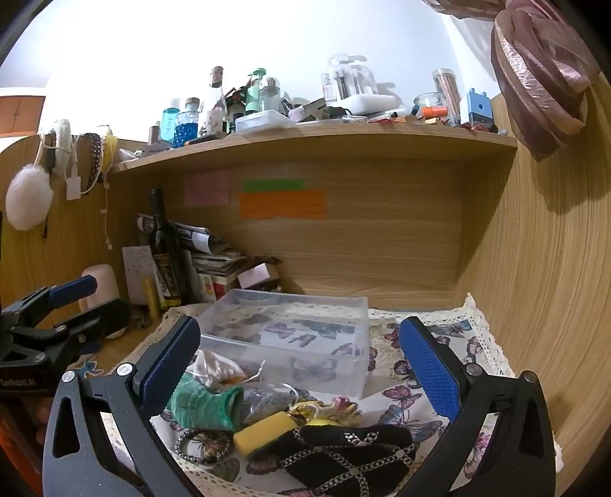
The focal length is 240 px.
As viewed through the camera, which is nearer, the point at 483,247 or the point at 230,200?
the point at 483,247

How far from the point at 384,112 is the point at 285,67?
34.5cm

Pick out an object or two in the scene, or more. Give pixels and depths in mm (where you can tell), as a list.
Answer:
- yellow sponge (264,430): 180 mm
- clear plastic box (290,337)
- black-and-white hair tie (202,445)
- butterfly-print cloth (405,398): 247 mm
- floral scrunchie (328,411): 186 mm

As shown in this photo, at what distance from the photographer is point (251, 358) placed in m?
0.284

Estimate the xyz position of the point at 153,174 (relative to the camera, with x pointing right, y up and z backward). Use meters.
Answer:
(-0.386, 0.207, -0.510)

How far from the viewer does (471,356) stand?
281 mm

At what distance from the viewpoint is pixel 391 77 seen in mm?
409

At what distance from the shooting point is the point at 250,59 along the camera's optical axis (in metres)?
0.465

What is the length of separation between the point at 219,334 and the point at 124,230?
1.134 ft

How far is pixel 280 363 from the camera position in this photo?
274 millimetres

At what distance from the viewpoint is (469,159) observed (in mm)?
348

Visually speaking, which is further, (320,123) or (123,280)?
(123,280)

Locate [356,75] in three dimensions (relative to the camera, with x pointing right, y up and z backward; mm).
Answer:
(120, 373, -382)

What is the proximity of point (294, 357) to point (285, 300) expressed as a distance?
0.177 m

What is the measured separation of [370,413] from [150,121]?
0.914m

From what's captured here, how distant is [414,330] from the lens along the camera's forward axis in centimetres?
9.2

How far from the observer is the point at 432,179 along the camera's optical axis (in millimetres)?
435

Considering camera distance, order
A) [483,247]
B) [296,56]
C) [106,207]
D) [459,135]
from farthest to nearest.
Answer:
[296,56]
[106,207]
[483,247]
[459,135]
